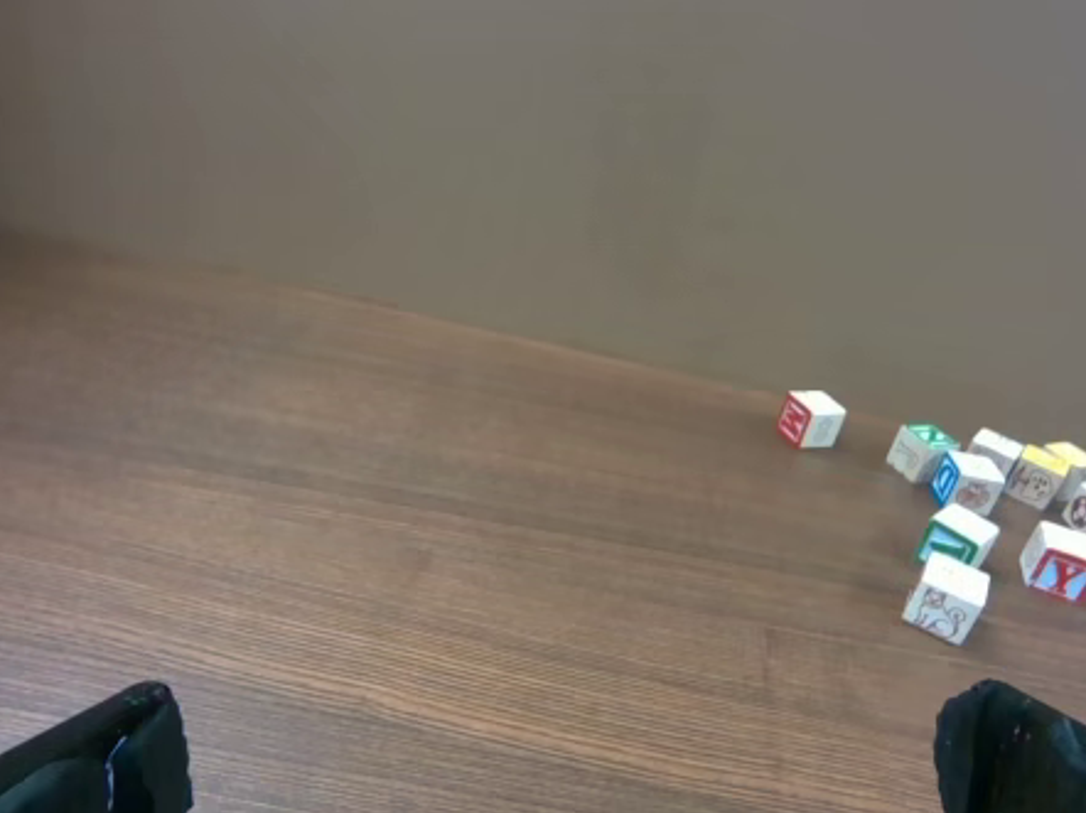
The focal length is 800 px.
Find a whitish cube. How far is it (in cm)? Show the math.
Location: (922, 443)
Edges: (899, 473), (937, 427)
Apparent size = √((937 − 899)² + (473 − 427)²) = 60 px
True size ≈ 4.0 cm
Distance from the camera = focal length × true size ÷ apparent size = 800 × 4.0 ÷ 60 = 53.3 cm
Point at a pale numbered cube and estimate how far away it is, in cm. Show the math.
Location: (949, 598)
Edges: (932, 631), (965, 566)
Apparent size = √((965 − 932)² + (631 − 566)²) = 73 px
True size ≈ 3.7 cm
Distance from the camera = focal length × true size ÷ apparent size = 800 × 3.7 ÷ 73 = 40.5 cm
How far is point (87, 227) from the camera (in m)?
0.640
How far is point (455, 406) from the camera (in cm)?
51.9
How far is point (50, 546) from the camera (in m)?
0.341
